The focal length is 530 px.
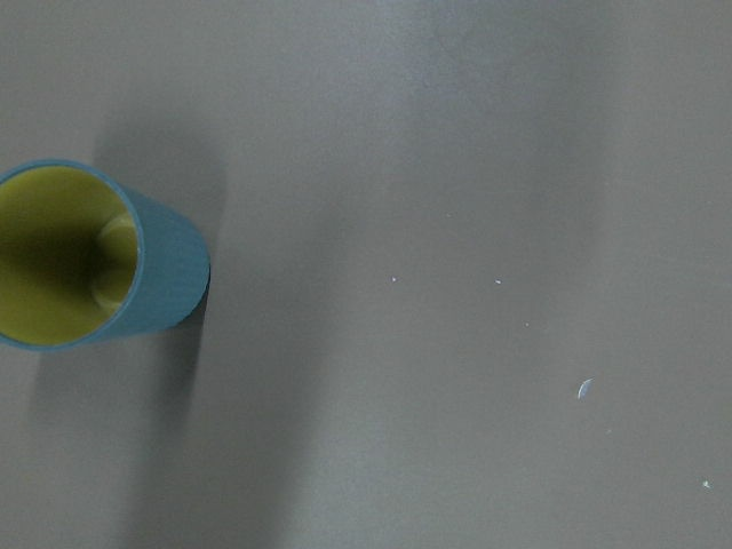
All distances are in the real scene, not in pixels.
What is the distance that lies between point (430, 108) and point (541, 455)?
0.217 m

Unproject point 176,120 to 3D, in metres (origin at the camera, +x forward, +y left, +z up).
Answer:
(0.322, 0.116, 0.093)

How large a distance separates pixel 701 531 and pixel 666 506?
0.025m

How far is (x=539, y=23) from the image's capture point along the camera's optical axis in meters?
0.319

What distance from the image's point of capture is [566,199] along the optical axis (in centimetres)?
31.5

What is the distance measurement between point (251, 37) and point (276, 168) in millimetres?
83

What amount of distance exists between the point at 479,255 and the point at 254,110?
0.531 feet

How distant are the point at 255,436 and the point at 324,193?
15.0cm

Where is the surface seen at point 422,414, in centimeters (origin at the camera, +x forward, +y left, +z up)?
(31.3, -3.3, -8.4)

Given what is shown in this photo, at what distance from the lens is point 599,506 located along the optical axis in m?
0.309

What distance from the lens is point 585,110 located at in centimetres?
31.7

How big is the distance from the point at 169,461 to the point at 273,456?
2.45 inches

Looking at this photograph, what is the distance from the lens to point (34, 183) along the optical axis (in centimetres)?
24.7

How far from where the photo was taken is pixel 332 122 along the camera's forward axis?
0.320 metres

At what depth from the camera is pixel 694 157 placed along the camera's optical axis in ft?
1.032

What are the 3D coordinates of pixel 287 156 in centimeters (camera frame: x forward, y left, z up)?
(32.0, 4.8, 7.1)

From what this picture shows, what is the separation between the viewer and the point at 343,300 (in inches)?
12.45

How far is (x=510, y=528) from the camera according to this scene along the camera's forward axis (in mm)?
309
